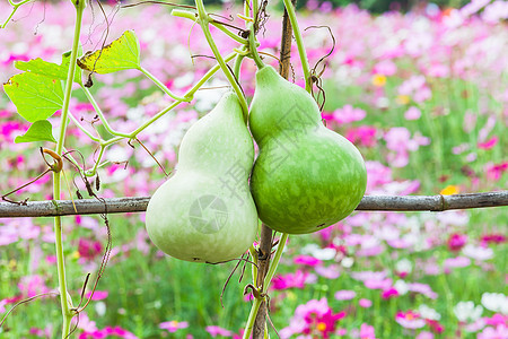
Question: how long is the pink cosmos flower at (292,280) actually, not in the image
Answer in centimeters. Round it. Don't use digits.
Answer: Seven centimetres.

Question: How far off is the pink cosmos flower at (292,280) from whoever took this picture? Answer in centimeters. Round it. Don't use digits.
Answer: One hundred thirty-six centimetres.

